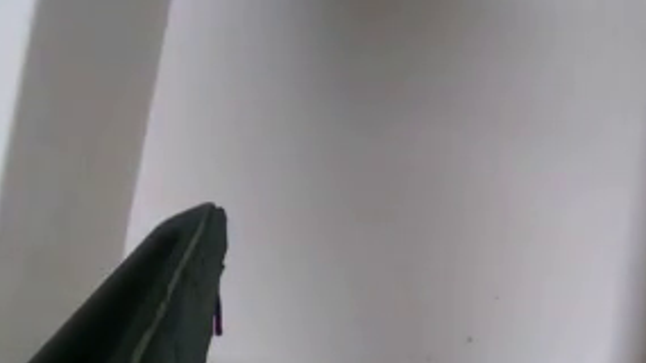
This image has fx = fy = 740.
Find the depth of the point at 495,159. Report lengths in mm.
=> About 435 millimetres.
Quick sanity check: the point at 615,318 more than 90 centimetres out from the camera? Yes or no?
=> No.
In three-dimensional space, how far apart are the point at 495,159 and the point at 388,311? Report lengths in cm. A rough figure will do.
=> About 11 centimetres.
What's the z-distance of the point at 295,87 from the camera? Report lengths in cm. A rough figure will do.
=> About 45 centimetres.
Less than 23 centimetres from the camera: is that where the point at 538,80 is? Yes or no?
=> No.
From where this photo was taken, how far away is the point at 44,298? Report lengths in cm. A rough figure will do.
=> About 37 centimetres.
